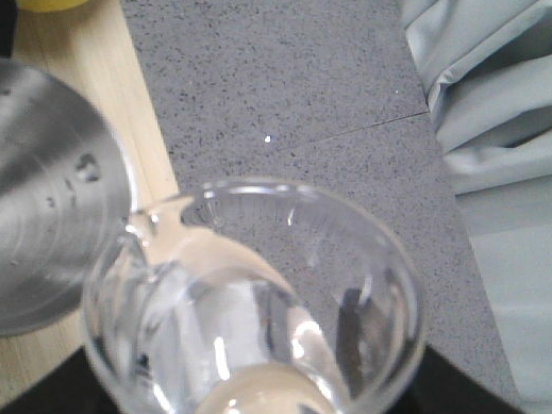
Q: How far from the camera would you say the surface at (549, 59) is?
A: about 42.3 cm
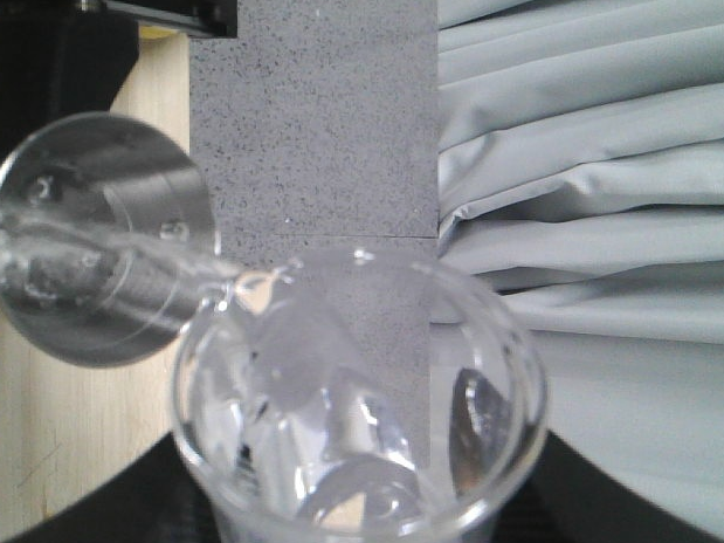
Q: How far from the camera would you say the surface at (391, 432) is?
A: about 9.6 cm
